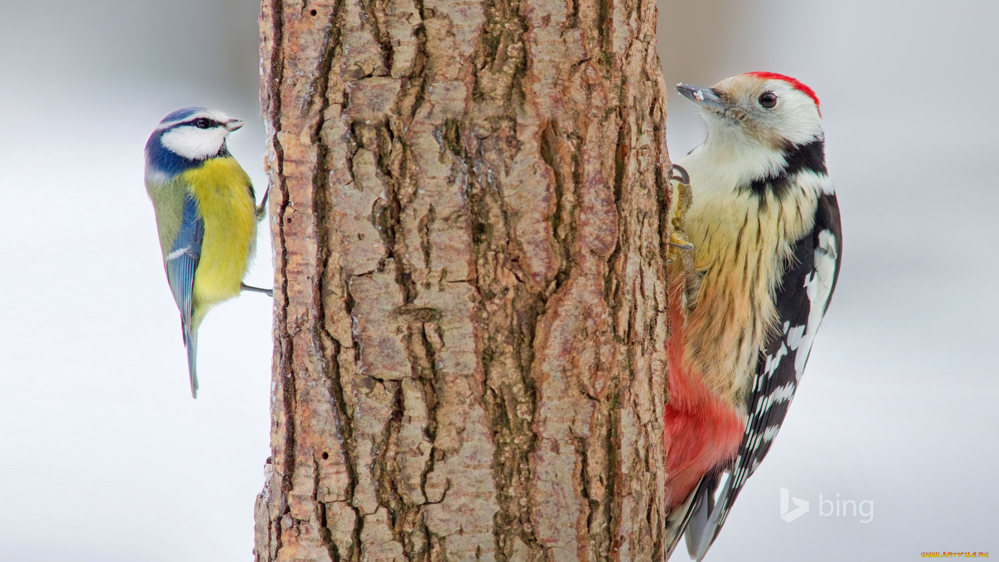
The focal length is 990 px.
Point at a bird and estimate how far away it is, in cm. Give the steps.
Position in the image: (743, 288)
Edges: (699, 556), (775, 76)
Span in the image = √((775 - 699)² + (556 - 76)²) = 486 px
Real span ≈ 18.8 cm
Distance = focal length × real span / span in the image = 990 × 18.8 / 486 = 38.3 cm
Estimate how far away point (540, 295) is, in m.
0.271
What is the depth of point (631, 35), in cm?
27.7
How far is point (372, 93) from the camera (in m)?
0.265
